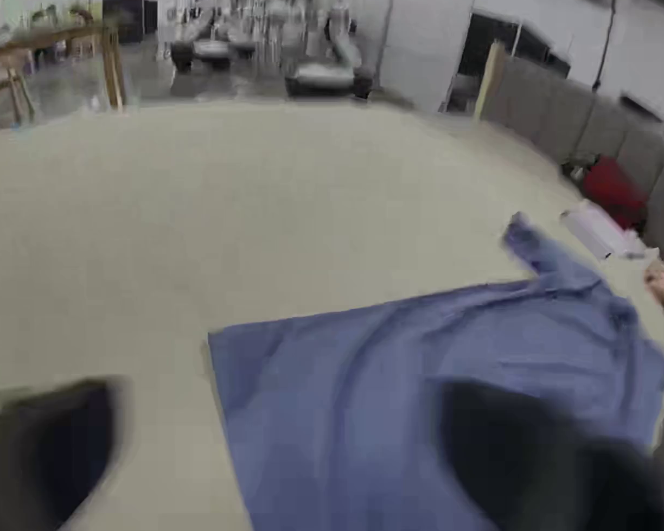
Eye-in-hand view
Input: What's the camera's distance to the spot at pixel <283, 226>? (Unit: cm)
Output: around 38.8 cm
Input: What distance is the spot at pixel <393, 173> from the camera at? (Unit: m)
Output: around 0.580 m
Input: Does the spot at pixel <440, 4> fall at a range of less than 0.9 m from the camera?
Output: nope
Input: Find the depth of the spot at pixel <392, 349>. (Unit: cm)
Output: around 27.8 cm
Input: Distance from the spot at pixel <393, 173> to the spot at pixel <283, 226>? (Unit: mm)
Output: around 296 mm
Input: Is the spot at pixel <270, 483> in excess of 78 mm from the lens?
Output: yep
